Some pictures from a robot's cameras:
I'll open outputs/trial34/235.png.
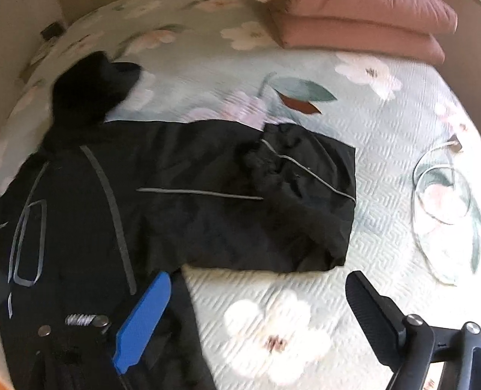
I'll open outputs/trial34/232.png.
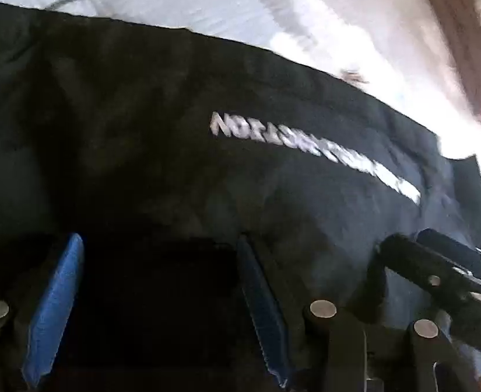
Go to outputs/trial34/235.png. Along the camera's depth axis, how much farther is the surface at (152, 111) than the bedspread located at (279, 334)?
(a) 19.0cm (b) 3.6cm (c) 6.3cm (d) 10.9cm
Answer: a
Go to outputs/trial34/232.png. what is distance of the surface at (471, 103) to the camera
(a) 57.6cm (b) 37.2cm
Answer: a
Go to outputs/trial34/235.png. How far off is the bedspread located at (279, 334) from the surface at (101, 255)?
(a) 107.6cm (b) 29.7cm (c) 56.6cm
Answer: b
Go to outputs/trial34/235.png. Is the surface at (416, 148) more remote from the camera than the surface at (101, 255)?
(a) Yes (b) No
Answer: a
